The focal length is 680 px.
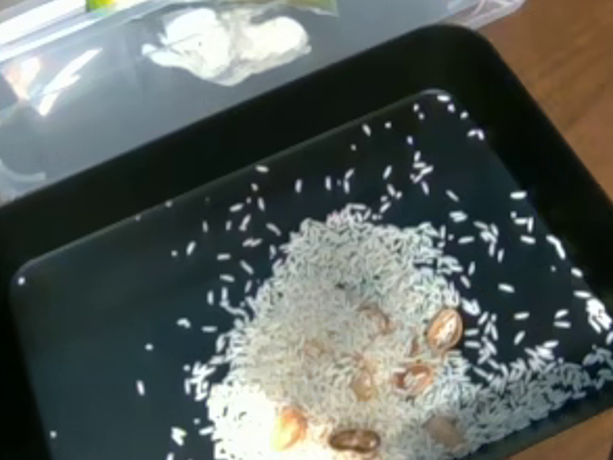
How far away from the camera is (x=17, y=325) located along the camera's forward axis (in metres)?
0.32

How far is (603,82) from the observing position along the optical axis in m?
0.35

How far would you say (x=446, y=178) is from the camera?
331mm

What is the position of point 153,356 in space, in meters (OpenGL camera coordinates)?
(-0.069, -0.057, -0.304)

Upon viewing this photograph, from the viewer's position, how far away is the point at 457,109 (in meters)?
0.35

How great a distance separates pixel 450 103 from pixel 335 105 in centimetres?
5.9

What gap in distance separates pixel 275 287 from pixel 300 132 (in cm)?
8.1

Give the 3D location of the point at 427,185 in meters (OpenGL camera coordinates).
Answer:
(0.058, 0.022, -0.331)

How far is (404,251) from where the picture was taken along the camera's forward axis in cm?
31.6

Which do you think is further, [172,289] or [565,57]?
[565,57]

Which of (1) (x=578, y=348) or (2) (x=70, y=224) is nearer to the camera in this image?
(1) (x=578, y=348)

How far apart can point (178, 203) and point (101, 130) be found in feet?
0.17

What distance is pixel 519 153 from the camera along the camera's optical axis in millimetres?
322

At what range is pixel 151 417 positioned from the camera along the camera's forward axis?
0.29m

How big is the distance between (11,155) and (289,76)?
0.14 meters

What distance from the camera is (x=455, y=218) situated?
1.057 feet

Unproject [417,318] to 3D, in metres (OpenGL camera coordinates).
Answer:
(0.048, -0.039, -0.302)

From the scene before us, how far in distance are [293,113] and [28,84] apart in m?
0.12

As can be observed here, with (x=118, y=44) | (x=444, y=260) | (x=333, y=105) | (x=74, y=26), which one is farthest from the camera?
(x=333, y=105)

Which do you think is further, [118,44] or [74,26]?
[118,44]

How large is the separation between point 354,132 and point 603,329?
5.72 inches

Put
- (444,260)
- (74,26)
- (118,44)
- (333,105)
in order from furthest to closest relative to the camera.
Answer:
(333,105), (444,260), (118,44), (74,26)

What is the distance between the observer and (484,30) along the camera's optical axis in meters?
0.37
